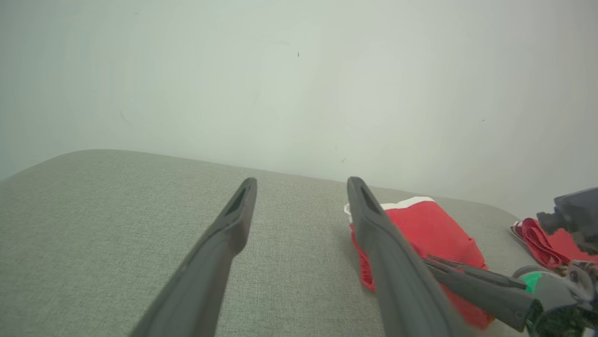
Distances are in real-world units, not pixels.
1. Q: distance between the spot at (310, 268) and the spot at (293, 322)? A rough figure will do. Write numbers in words.
sixty-six millimetres
2. Is the spot at (301, 204) farther from the camera than the spot at (310, 268), or is it the other way around?
the spot at (301, 204)
3. Between the spot at (366, 201) and the spot at (293, 322), which is further from where the shot was taken?
the spot at (293, 322)
4. Can you tell if the spot at (524, 114) is closer to the camera than the spot at (379, 13)?
no
5. Depth reading at the spot at (374, 183)? A rough figure will do. Write numbers in words.
seven hundred ten millimetres
